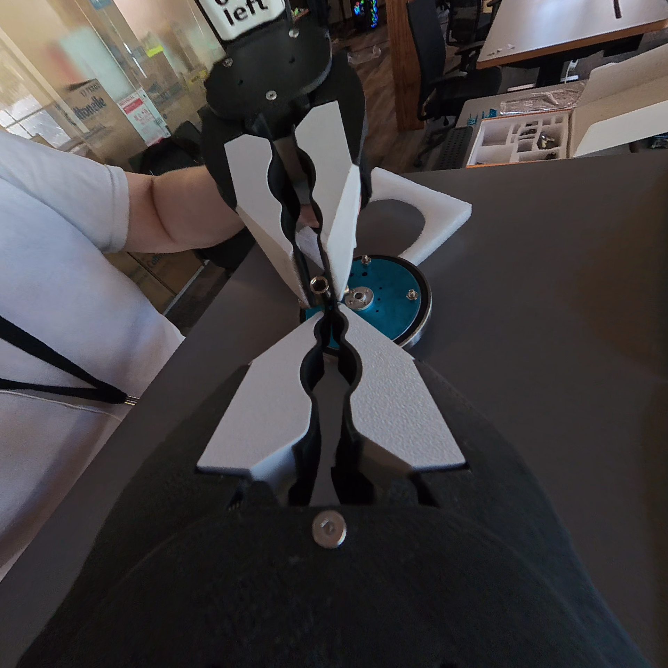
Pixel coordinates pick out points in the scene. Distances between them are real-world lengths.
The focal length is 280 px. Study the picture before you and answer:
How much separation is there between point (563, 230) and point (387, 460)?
0.243 meters

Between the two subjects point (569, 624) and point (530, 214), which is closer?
point (569, 624)

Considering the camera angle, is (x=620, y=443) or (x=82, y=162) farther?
(x=82, y=162)

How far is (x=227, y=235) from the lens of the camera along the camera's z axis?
1.239 ft

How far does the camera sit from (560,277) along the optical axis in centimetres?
19.0

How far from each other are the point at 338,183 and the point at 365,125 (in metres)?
0.037

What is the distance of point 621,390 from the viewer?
144 millimetres

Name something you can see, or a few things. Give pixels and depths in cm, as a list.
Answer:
- disc [388, 300]: 19.0 cm
- dark table [542, 289]: 18.9 cm
- round cutout [405, 224]: 26.9 cm

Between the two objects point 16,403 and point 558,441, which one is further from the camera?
point 16,403

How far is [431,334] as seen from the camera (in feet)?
0.638

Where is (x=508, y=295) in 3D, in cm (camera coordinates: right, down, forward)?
(12.1, -2.7, 19.4)

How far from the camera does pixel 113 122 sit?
6.262 feet

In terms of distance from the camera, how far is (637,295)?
0.169 meters

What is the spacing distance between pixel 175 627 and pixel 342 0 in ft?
25.144

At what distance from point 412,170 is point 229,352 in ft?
9.235

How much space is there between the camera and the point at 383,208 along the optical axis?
295 mm

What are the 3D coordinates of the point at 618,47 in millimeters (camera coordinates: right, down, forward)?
(1391, -1401, 1372)

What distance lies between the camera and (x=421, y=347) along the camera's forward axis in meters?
0.191
